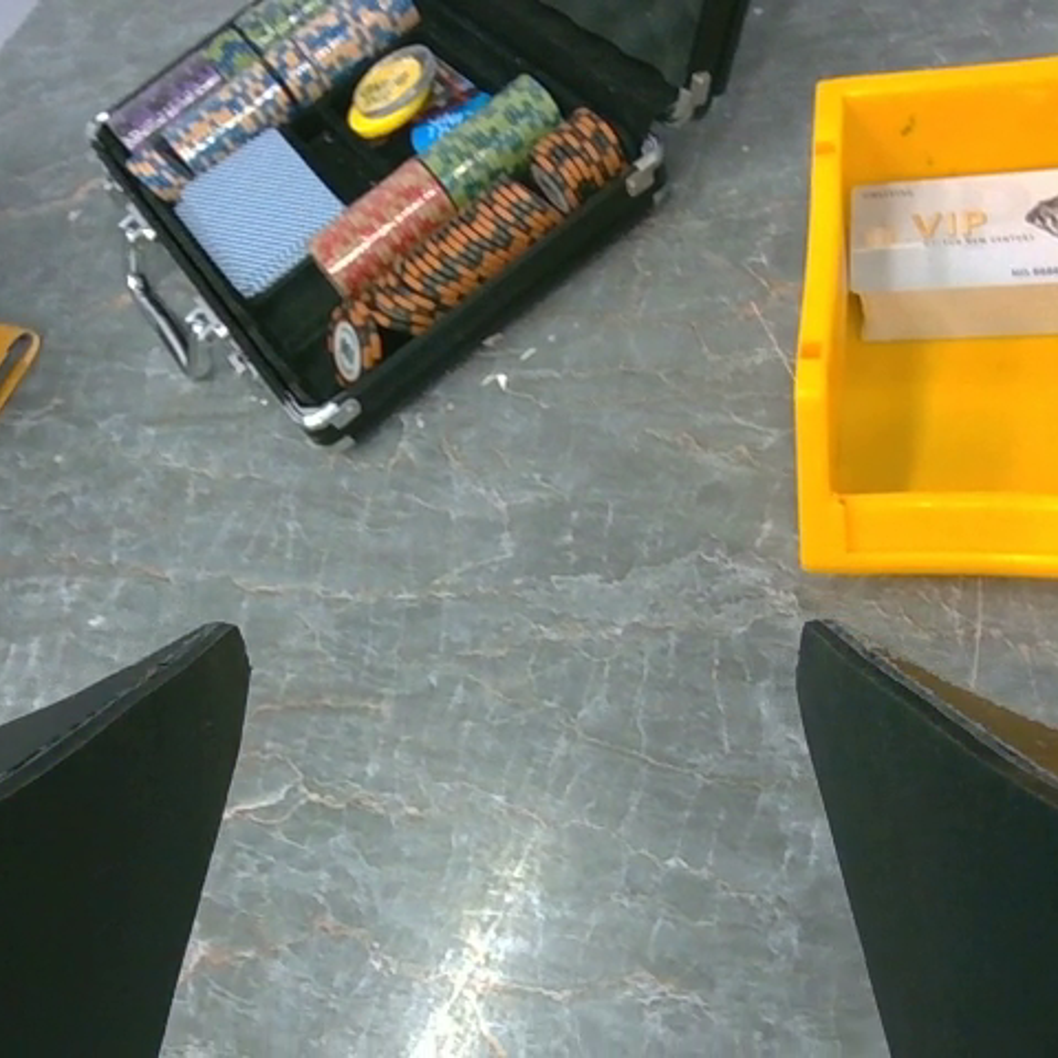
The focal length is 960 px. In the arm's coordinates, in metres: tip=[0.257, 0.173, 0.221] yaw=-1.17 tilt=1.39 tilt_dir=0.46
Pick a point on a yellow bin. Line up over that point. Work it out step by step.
Yellow bin: pixel (1010, 457)
Where the gripper would land: (697, 858)
Gap right in the image ≈ 0.128 m
Gap up in the image ≈ 0.136 m
Image right, in the arm's axes = (cos(yaw), sin(yaw)) = (cos(-1.17), sin(-1.17)) = (0.390, -0.921)
Image up, in the arm's axes = (-sin(yaw), cos(yaw)) = (0.921, 0.390)
Move = gap right × image right + gap up × image up = 0.128 × (0.390, -0.921) + 0.136 × (0.921, 0.390) = (0.175, -0.065) m
Target = tip + move = (0.257, 0.173) + (0.175, -0.065) = (0.432, 0.108) m
Length of the move = √(0.175² + (-0.065)²) = 0.187 m
Already lined up (within 0.02 m)? 0.187 ≥ 0.02, so no
